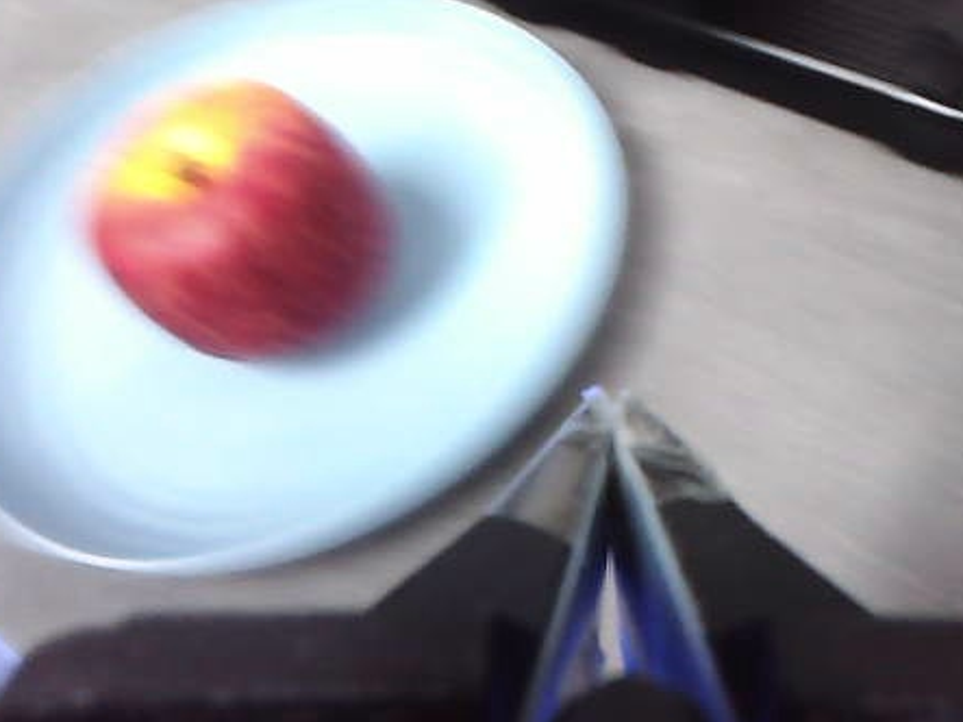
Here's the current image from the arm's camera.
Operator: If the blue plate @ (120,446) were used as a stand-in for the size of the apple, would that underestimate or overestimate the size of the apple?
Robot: Overestimate.
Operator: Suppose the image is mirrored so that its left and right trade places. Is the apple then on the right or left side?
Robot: Right.
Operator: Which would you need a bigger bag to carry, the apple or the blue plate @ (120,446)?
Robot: The blue plate.
